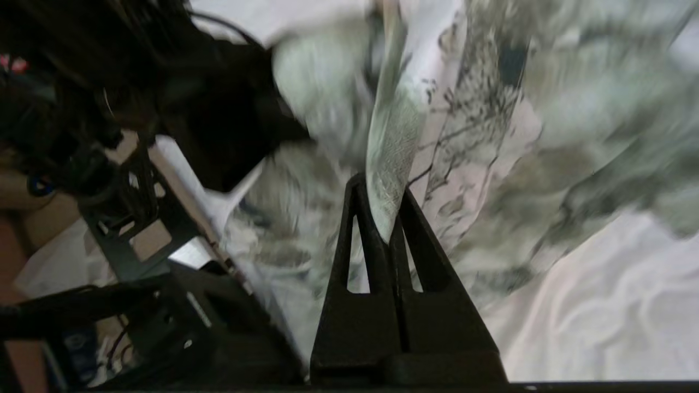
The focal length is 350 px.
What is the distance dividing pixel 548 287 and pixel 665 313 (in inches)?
4.71

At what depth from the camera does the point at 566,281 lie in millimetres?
427

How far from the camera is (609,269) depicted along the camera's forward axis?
15.95 inches

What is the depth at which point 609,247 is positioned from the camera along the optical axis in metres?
0.406

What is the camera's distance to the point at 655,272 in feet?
1.285

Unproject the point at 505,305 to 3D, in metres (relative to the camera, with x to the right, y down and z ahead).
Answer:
(0.198, 0.137, 0.447)

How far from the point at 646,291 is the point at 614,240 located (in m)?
0.066

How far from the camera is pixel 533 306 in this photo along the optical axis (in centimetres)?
44.0

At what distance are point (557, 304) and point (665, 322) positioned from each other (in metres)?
0.110

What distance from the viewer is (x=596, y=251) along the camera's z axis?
410mm

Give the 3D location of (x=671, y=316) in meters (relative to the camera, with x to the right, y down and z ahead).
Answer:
(0.363, 0.134, 0.392)

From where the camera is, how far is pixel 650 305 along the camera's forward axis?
0.396m

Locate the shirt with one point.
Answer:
[390,179]

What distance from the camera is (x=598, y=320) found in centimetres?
41.9

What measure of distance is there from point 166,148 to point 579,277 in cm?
72.3
